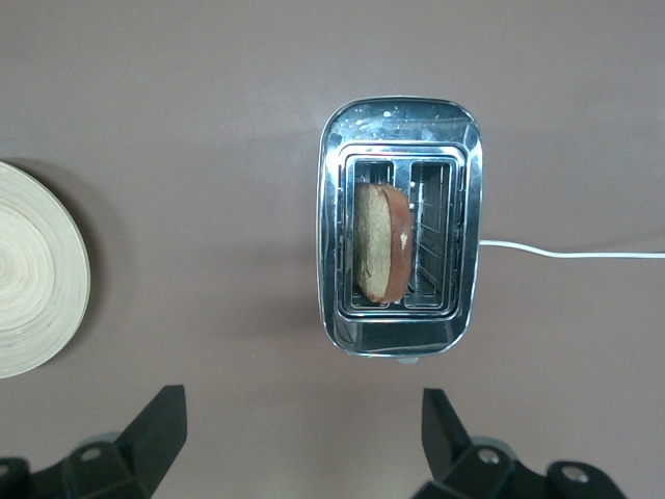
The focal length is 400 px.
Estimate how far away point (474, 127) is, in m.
0.36
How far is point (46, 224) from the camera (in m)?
0.53
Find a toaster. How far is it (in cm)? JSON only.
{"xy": [417, 145], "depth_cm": 36.1}
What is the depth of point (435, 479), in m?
0.13
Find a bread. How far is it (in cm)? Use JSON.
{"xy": [381, 215], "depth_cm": 34.6}
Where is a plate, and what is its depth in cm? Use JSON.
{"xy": [45, 264], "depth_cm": 55.0}
